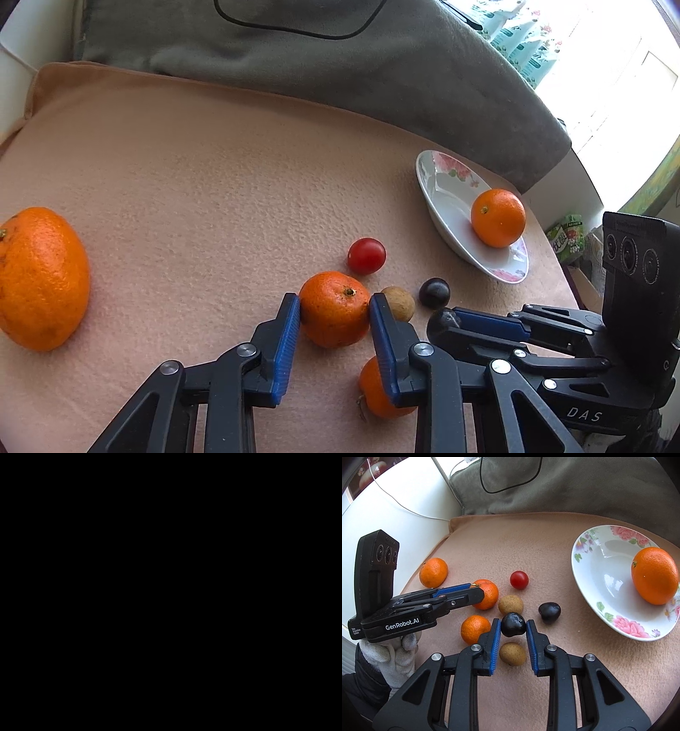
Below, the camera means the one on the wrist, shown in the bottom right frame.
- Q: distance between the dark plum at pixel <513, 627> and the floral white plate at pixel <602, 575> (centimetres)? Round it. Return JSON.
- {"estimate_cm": 13}
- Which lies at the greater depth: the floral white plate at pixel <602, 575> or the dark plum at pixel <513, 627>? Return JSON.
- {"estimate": "floral white plate"}
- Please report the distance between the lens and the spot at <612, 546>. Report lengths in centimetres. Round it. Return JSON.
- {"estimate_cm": 14}
